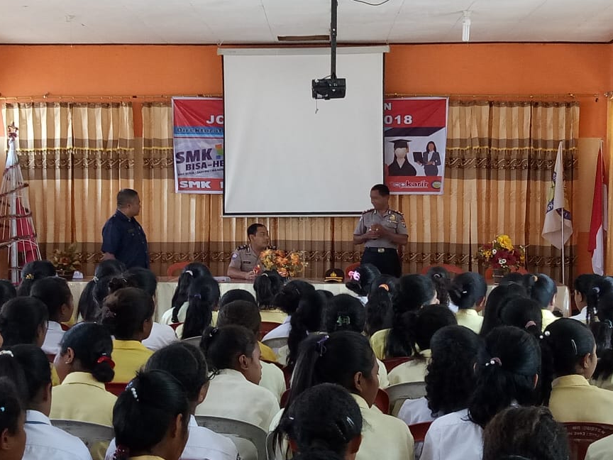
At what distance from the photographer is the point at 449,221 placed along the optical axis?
902 cm

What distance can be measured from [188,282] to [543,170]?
5.27 meters

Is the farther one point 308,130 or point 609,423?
point 308,130

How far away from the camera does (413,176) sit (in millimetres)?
8974

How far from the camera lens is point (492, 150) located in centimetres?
899

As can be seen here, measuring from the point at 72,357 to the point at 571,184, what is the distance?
289 inches

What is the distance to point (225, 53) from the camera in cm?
882

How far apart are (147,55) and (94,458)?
7193mm

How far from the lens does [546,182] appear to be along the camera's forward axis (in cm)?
898

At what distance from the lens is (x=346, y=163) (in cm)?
884

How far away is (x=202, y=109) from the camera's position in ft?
29.6

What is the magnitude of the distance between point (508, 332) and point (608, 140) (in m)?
7.15

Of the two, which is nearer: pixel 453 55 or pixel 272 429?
pixel 272 429

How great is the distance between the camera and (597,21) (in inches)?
312

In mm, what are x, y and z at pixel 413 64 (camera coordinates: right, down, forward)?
(1289, -1978, 9021)

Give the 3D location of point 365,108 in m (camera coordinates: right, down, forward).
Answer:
(0.69, -1.42, 8.81)

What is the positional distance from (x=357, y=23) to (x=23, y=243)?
181 inches

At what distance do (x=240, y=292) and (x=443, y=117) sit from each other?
5.26 m

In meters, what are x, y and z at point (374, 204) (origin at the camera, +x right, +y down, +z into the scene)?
(0.71, -0.26, 7.81)

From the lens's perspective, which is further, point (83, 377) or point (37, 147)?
point (37, 147)

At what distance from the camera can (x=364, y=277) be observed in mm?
5891
